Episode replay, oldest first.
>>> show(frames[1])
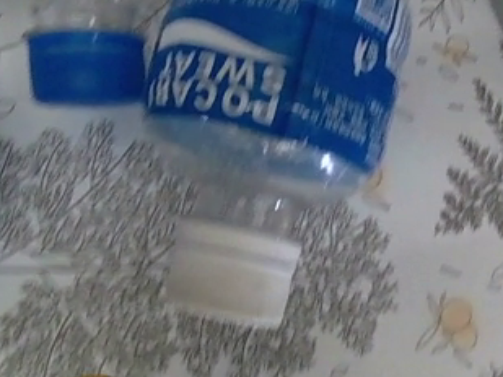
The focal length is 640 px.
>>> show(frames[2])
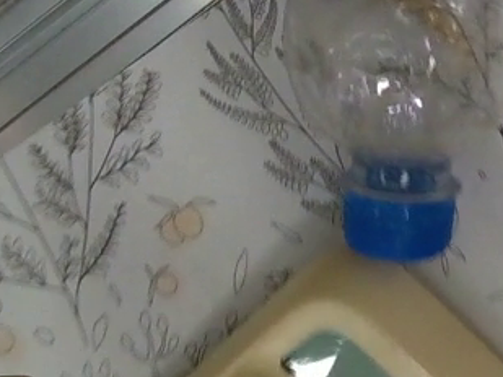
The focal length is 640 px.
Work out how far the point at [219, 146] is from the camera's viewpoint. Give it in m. 0.191 m
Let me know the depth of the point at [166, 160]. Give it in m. 0.194 m
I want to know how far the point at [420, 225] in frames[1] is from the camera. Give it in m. 0.200 m
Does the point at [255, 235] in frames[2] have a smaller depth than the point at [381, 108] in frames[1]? no
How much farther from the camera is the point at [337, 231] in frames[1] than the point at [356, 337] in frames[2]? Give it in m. 0.028 m
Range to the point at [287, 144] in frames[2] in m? 0.189 m
